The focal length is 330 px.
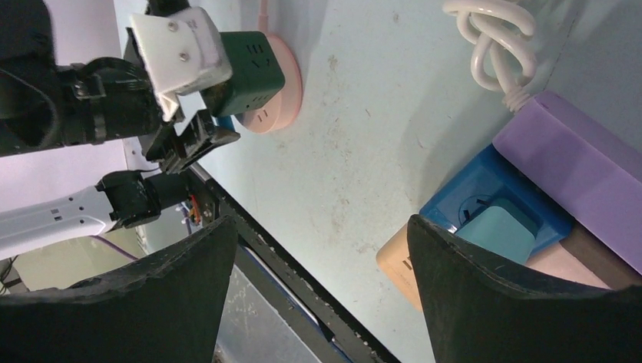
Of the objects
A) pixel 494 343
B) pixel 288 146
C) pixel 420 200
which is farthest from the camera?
pixel 288 146

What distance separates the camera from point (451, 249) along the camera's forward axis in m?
0.099

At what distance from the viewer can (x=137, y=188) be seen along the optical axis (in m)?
0.521

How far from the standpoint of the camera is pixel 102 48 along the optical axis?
26.08 inches

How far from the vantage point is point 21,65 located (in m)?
0.165

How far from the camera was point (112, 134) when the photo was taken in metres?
0.248

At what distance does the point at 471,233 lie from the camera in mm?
169

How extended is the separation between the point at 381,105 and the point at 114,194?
43.1 cm

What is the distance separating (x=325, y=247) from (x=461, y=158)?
0.671 ft

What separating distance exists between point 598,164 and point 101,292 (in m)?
0.195

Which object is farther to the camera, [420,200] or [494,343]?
[420,200]

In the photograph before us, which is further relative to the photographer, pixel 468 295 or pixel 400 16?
pixel 400 16

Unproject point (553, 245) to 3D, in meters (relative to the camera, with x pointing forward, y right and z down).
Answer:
(0.175, 0.125, 0.035)

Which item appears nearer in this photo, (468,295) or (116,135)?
(468,295)

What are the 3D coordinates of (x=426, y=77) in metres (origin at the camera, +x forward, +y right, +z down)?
(0.243, 0.078, -0.077)

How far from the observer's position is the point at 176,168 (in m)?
0.303

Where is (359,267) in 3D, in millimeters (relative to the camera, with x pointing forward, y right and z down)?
(367, 42, 96)

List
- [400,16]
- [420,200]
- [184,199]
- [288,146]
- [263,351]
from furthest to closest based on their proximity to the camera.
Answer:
[263,351], [184,199], [288,146], [420,200], [400,16]

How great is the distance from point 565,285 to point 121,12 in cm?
71.0

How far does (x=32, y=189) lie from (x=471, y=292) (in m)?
0.925

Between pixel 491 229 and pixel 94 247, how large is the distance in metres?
1.001

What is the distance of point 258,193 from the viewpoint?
0.460m

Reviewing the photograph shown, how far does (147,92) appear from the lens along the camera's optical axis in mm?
246
